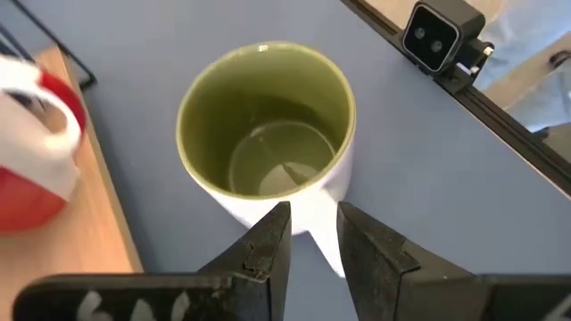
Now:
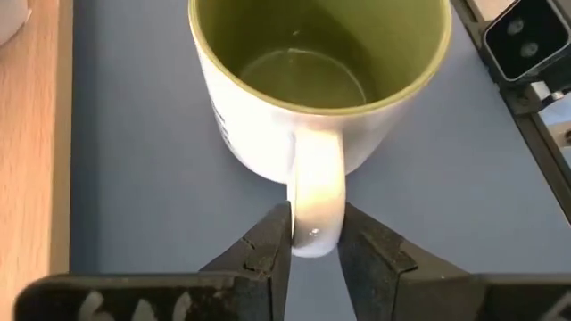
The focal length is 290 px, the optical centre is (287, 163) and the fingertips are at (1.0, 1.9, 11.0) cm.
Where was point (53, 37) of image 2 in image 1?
[98, 181]
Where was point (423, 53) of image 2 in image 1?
[342, 97]
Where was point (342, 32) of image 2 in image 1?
[284, 101]
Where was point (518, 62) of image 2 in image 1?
[435, 56]
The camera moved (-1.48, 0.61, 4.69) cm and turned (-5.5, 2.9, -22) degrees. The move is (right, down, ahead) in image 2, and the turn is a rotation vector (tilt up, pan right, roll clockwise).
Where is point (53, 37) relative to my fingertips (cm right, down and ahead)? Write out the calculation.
Match in image 1: (98, 181)
Lens distortion: small
Corrected for the turn = (98, 181) rotated by (5.5, -2.9, 22) degrees = (87, 76)
Disparity in y = 76 − 37 = 39 px
Pixels from centre = 76 − 163 = -87 px
Depth = (focal length × move down − pixels from centre × move ahead) / disparity = (290 × 0.61 − (-87) × 4.69) / 39 = (176.9 − (-408.03)) / 39 = 584.93 / 39 = 15.0 cm
Right of the camera ≈ -12.3 cm
Down from the camera ≈ -6.6 cm
Offset = (right, down, depth) − fingertips = (-12.3, -6.6, 15.0) − (1.0, 1.9, 11.0) = (-13.3, -8.5, 4.0) cm
Would the fingertips close on that exact spot? no
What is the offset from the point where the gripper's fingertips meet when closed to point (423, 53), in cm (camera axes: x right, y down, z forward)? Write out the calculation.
Match in image 1: (342, 97)
Lens distortion: small
Corrected for the turn = (342, 97) rotated by (5.5, -2.9, 22) degrees = (355, 92)
Disparity in x = 355 − 423 = -68 px
Pixels from centre = 355 − 287 = 68 px
Depth = (focal length × move right − pixels from centre × move ahead) / disparity = (290 × (-1.48) − 68 × 4.69) / (-68) = (-429.2 − 318.92) / (-68) = -748.12 / (-68) = 11.0 cm
Right of the camera = (x − centre x) × depth / focal length = (423 − 287) × 11.0 / 290 = 5.2 cm
Down from the camera = (y − centre y) × depth / focal length = (53 − 163) × 11.0 / 290 = -4.2 cm
Offset = (right, down, depth) − fingertips = (5.2, -4.2, 11.0) − (1.0, 1.9, 11.0) = (4.2, -6.1, 0.0) cm
Would the fingertips close on that exact spot? no
